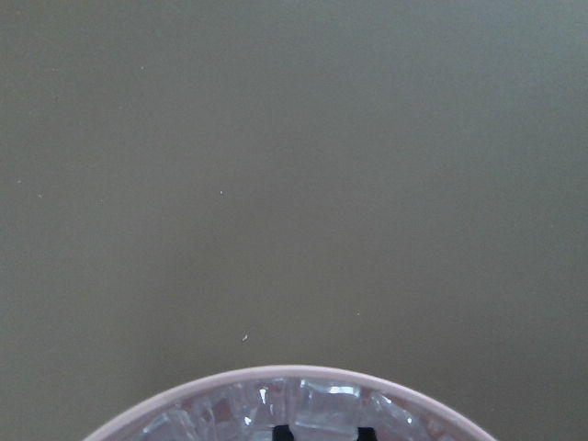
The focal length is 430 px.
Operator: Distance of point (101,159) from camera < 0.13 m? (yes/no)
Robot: no
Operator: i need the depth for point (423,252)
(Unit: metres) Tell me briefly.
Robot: 0.234 m from the camera.
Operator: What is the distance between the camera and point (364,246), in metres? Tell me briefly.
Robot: It's 0.234 m away.
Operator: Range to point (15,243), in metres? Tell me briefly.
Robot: Estimated at 0.231 m.
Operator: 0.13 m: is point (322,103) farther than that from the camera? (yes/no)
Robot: yes
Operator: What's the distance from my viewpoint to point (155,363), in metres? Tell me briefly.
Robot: Maybe 0.224 m.
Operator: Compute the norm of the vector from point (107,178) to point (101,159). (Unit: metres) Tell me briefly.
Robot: About 0.012 m apart.
